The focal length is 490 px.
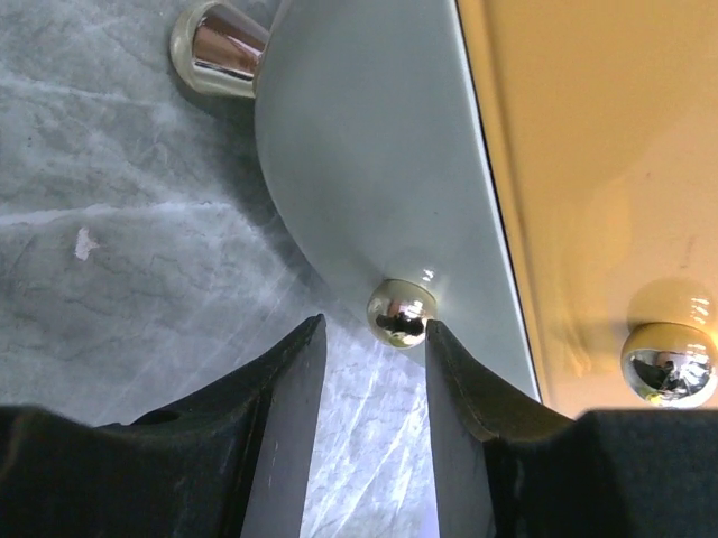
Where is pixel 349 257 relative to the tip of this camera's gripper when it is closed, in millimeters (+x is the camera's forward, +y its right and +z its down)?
(2, -7, -22)

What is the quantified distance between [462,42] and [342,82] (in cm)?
2.8

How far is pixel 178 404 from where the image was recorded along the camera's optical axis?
84 mm

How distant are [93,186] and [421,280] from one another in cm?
9.1

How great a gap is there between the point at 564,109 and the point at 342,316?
0.566ft

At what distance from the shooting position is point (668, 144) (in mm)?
78

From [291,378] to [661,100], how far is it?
0.081 m

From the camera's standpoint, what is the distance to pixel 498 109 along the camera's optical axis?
87mm

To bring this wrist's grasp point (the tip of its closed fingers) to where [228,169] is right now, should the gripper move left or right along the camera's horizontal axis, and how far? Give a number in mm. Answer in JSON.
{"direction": "left", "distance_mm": 48}

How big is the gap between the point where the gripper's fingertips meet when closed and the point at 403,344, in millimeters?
11

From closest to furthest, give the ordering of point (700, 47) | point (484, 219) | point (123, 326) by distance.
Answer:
1. point (700, 47)
2. point (484, 219)
3. point (123, 326)

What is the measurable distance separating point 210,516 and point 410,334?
0.095m

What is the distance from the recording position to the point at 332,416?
0.803 feet

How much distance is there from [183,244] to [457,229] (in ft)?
0.283

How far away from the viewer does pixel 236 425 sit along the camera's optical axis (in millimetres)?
69

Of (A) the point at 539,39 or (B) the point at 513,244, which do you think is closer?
(A) the point at 539,39

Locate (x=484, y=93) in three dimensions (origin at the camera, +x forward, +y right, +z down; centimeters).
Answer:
(8.5, 2.2, -3.1)

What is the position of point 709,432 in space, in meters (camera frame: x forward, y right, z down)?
(0.031, 0.023, 0.011)

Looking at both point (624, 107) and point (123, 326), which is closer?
point (624, 107)

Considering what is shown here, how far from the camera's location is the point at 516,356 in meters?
0.161

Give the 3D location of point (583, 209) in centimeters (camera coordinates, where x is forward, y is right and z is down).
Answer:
(9.7, 4.6, -1.2)

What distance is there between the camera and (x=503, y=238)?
115 millimetres

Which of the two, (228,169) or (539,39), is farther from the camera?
(228,169)

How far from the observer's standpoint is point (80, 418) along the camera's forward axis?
135 mm

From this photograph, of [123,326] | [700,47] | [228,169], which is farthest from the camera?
[228,169]

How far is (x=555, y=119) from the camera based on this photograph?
0.274ft

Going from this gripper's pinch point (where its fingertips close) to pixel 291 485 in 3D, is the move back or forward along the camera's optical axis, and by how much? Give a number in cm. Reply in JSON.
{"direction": "back", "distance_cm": 5.2}
